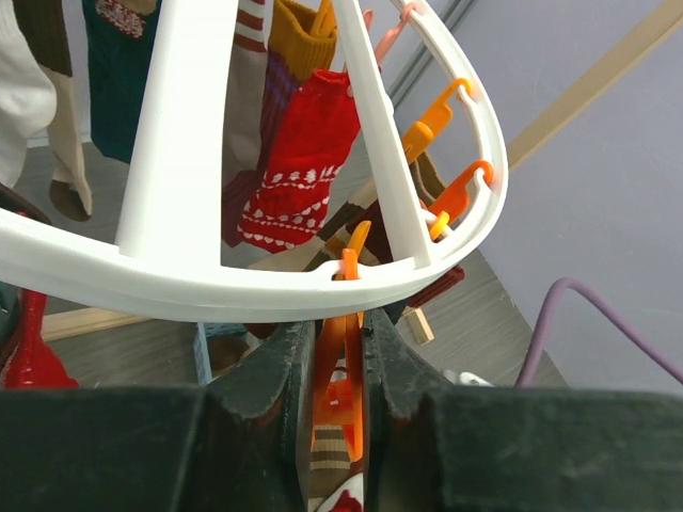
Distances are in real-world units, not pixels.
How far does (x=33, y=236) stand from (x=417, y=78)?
0.91 metres

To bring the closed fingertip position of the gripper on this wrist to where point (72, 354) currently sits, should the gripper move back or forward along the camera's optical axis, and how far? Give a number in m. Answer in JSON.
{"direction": "forward", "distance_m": 0.338}

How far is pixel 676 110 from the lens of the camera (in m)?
0.60

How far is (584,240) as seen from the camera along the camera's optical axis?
2.433 ft

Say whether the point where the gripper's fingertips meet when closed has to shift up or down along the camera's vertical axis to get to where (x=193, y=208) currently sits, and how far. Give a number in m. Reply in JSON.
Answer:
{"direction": "up", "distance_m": 0.030}

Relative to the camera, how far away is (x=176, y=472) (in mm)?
33

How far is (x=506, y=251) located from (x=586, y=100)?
0.43m

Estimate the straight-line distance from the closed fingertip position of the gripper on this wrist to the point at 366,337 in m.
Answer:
0.04

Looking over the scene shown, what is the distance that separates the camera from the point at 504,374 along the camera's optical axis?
0.74m

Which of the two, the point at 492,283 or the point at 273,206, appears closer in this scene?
the point at 273,206

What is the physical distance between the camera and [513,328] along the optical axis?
80.8 cm

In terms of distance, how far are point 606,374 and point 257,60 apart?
0.74m

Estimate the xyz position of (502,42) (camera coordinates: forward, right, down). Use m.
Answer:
(0.763, 0.267, -0.355)

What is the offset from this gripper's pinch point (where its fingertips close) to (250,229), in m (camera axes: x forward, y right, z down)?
(0.293, -0.085, -0.044)

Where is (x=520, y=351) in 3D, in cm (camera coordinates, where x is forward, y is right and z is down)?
(78.8, 30.7, 16.4)

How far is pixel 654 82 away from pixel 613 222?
0.20 meters

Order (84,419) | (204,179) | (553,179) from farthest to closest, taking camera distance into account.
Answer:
(553,179) > (204,179) > (84,419)

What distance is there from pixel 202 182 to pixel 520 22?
2.552 feet

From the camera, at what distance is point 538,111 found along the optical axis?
74.6 cm

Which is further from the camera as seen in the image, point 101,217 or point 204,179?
point 101,217

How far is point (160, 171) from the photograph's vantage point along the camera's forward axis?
0.362ft

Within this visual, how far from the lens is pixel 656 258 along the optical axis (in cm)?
66.9

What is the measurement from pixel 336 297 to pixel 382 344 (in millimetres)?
20

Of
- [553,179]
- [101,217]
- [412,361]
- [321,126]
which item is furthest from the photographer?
[553,179]

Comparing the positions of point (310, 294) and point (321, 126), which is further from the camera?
point (321, 126)

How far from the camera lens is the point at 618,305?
726mm

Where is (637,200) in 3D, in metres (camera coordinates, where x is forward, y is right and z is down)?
(0.669, 0.433, -0.082)
